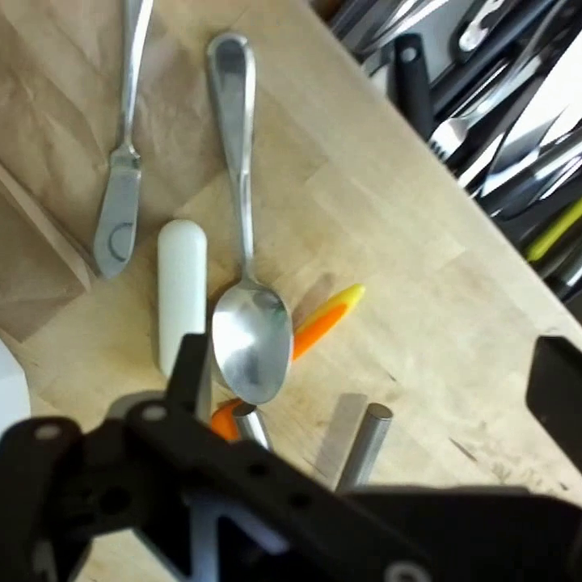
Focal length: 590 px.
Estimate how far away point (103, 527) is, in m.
0.114
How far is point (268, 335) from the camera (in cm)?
39.2
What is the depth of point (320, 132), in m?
0.346
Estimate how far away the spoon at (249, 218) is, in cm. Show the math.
Real size ≈ 23.0 cm
Edge pixels: (247, 38), (253, 404)
Apparent size = √((253 - 247)² + (404 - 38)²) = 366 px
Distance = focal length · real size / apparent size = 590 · 23.0 / 366 = 37.1 cm
